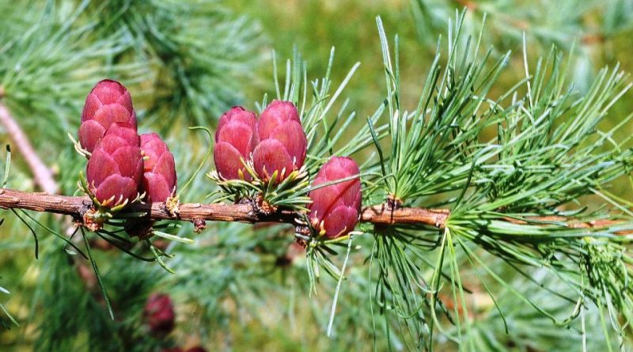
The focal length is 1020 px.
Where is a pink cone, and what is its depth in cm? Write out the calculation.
Pixel: (279, 141)
Opposite edges: (275, 180), (284, 101)
Apparent span = sqrt((284 - 275)**2 + (180 - 101)**2) = 80 px
Actual span ~ 1.4 cm
Distance = focal length * actual span / apparent span = 1020 * 1.4 / 80 = 17.9 cm
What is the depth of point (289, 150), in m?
0.186
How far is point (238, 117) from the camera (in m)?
0.189
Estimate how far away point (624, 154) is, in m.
0.200
